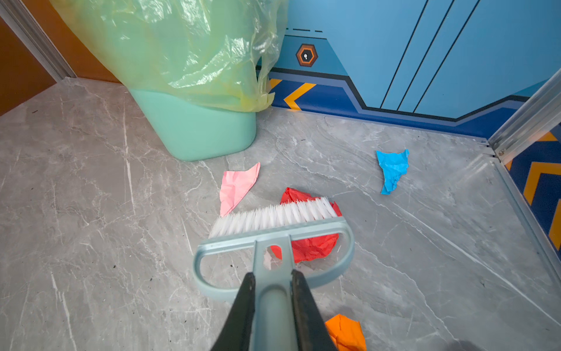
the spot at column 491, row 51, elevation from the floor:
14.4 centimetres
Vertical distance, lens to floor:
29.3 centimetres
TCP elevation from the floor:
18.8 centimetres
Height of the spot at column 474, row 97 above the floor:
6.4 centimetres
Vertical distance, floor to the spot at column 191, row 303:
0.0 centimetres
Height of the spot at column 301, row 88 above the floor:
3.6 centimetres
